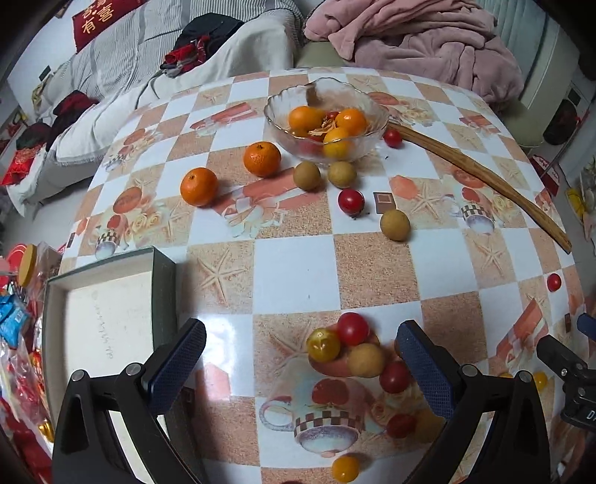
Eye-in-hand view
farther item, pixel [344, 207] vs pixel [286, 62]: Pixel [286, 62]
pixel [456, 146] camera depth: 23.7 centimetres
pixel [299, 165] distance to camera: 19.7 centimetres
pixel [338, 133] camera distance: 19.7 centimetres
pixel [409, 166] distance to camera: 22.0 centimetres
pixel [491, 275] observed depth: 16.5 centimetres
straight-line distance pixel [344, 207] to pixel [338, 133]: 7.7 centimetres
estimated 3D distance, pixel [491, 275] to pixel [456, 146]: 18.7 centimetres
